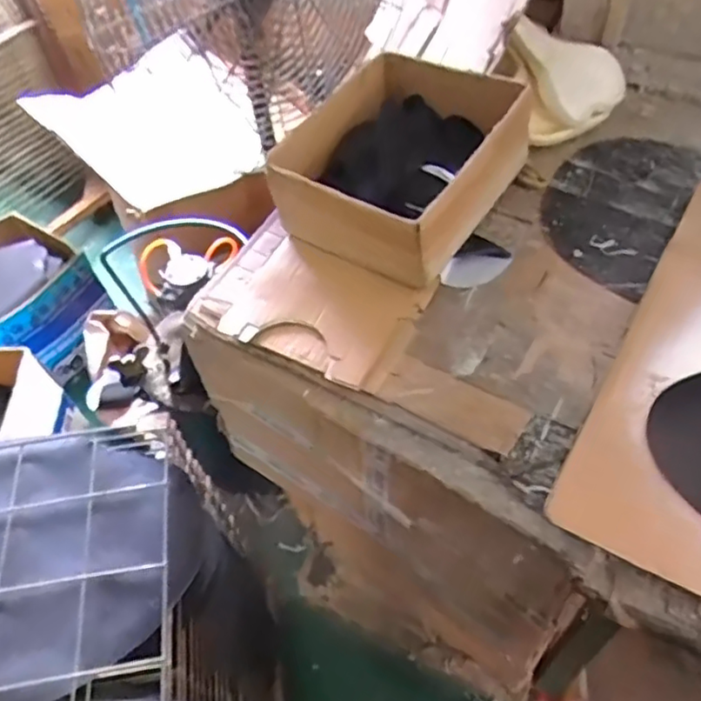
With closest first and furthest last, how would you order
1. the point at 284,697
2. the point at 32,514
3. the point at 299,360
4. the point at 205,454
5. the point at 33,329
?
the point at 32,514
the point at 299,360
the point at 284,697
the point at 205,454
the point at 33,329

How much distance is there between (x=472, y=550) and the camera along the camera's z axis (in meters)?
0.858

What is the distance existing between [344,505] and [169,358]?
0.551 metres

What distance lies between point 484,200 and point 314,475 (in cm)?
52.3

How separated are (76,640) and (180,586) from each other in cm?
11.9

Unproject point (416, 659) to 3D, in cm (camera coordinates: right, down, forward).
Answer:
(13.9, 65.4, 135.4)

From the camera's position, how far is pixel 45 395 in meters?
1.677

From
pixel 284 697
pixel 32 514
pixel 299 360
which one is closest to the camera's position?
pixel 32 514

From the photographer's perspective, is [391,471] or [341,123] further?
[341,123]

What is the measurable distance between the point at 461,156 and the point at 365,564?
2.985 feet

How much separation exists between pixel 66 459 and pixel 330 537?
30.59 inches

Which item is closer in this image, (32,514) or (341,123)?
(32,514)

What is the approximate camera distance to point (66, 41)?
229.0 centimetres

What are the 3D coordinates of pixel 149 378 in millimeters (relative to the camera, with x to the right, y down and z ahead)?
(-443, 62, 1407)

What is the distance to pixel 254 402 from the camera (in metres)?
1.044

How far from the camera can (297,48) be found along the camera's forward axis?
1206 millimetres

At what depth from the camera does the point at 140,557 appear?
76.4 cm

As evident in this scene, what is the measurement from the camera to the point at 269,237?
1098mm

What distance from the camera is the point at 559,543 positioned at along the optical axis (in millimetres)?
753

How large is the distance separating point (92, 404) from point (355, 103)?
1.044 metres

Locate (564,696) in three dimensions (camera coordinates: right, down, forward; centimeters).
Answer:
(38.5, 62.1, 114.8)

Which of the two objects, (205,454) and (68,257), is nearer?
(205,454)

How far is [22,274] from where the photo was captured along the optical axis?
1.860m
